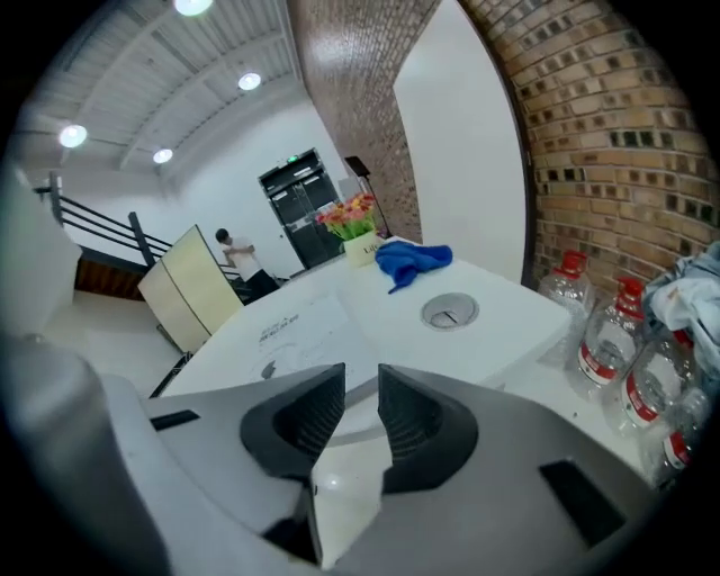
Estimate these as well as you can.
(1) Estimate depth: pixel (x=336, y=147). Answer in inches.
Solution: ~157.3 in
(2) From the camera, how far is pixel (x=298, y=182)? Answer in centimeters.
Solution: ~442.1 cm
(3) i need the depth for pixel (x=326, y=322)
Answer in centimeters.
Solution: ~28.0 cm
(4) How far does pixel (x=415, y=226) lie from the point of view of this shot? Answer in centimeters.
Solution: ~208.3 cm
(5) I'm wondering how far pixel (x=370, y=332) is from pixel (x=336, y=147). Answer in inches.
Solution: ~215.2 in
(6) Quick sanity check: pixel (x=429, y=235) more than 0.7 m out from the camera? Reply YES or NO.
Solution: YES
